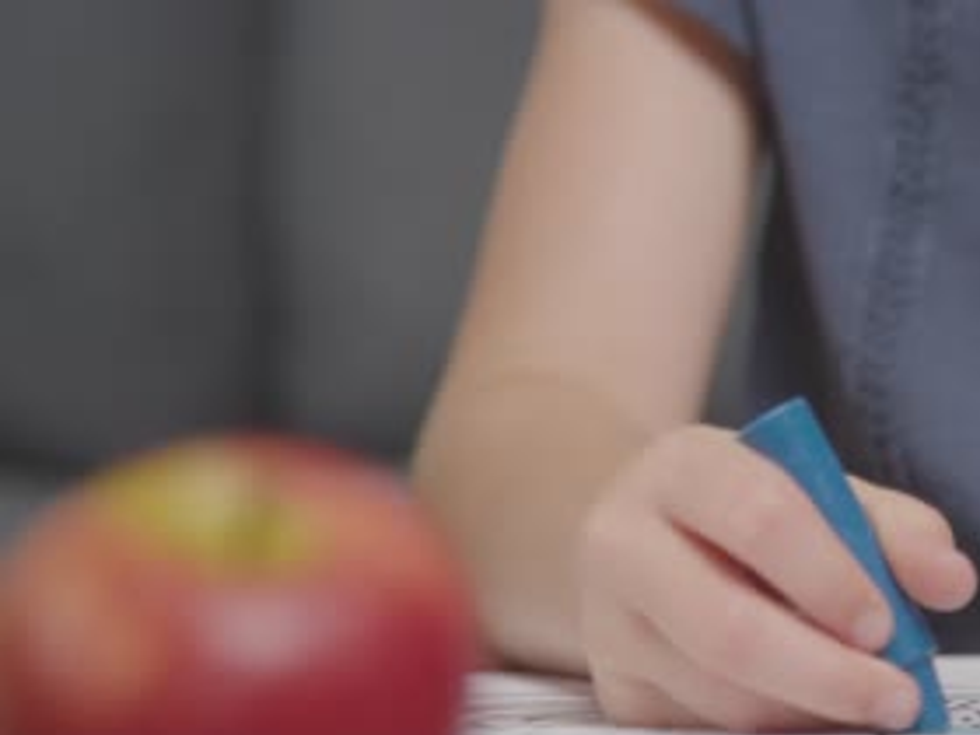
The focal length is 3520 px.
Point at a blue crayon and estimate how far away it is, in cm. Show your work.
Pixel: (855, 533)
Endpoints: (778, 407), (946, 729)
Span in pixels = sqrt((946 - 778)^2 + (729 - 407)^2) = 363 px
Actual span: about 7.9 cm
Depth = focal length * actual span / span in pixels = 3520 * 7.9 / 363 = 76.6 cm
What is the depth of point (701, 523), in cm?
76.6
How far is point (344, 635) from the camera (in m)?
0.56
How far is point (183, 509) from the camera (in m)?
0.57
